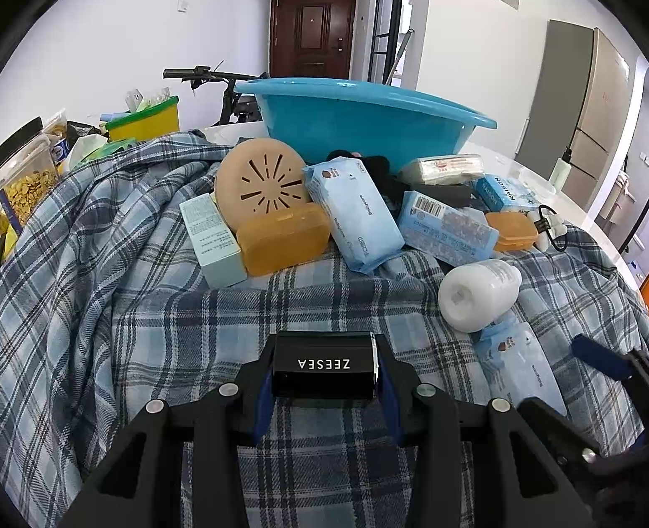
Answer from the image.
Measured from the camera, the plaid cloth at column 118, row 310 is 5.4 in away.
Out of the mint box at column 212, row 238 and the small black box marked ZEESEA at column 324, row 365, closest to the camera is the small black box marked ZEESEA.
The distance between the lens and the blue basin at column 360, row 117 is 7.8 in.
